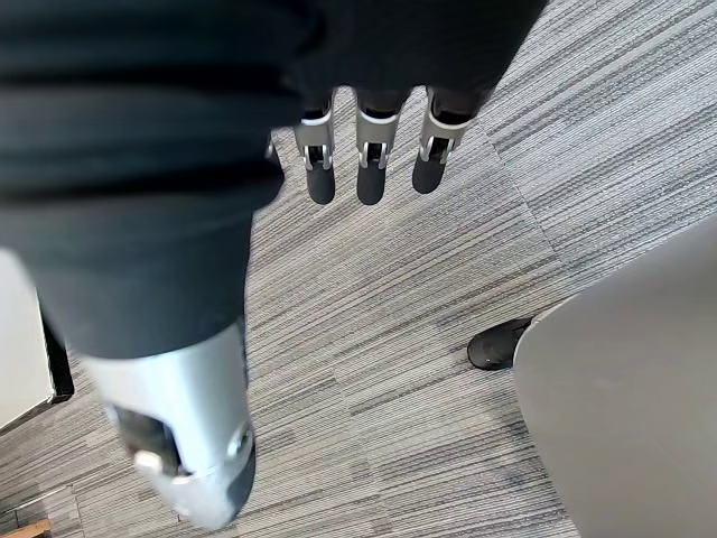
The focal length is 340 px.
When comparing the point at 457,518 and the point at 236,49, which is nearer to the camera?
the point at 236,49

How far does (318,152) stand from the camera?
16.4cm

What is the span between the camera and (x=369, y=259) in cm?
60.5

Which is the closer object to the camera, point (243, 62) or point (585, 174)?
point (243, 62)

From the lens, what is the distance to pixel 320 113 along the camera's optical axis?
0.136 meters

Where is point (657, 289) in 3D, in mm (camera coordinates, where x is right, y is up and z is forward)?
(146, -4, 160)

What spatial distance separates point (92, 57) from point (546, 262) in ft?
1.815

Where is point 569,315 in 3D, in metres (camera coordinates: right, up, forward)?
(0.121, -0.018, 0.186)

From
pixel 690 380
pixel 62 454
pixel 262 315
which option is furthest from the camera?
pixel 62 454

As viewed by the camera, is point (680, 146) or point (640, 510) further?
point (680, 146)

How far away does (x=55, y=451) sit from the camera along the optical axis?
41.24 inches

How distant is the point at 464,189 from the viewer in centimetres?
53.9

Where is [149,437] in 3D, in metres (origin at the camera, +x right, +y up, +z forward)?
(-0.041, -0.032, 0.069)

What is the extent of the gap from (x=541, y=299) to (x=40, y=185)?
54.9 centimetres

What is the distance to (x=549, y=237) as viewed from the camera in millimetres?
487

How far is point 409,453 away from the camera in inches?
22.12

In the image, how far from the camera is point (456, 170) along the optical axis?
0.545 meters

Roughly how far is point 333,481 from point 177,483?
0.626 m

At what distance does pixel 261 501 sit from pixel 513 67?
897 millimetres

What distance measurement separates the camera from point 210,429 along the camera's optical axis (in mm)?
73

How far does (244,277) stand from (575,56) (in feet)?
2.060

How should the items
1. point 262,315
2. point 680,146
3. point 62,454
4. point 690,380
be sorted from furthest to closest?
point 62,454
point 262,315
point 680,146
point 690,380

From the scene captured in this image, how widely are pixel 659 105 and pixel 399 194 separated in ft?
1.193
